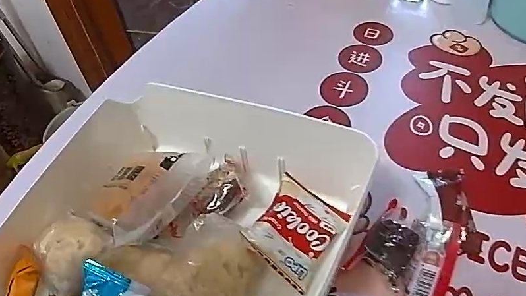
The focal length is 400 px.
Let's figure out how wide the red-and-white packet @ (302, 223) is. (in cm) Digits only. 5.6
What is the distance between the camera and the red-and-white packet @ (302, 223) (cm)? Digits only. 31.4
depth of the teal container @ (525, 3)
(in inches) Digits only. 15.0
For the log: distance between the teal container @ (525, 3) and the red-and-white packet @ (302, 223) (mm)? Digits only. 484
